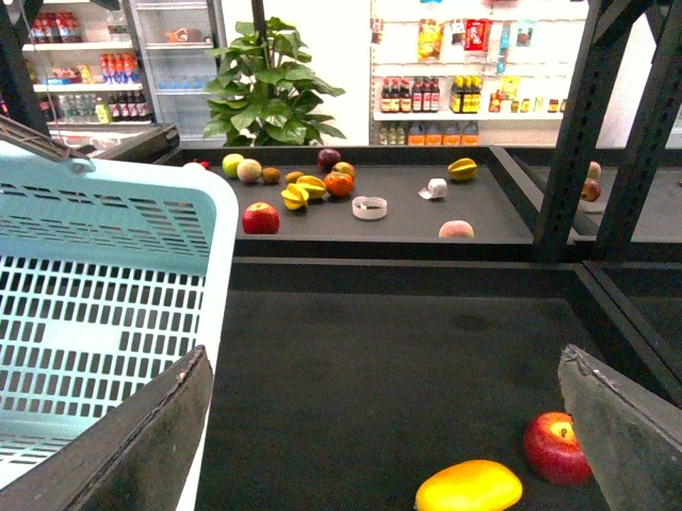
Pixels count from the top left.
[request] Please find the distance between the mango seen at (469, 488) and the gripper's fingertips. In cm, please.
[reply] 44.2 centimetres
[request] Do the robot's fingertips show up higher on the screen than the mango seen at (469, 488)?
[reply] yes
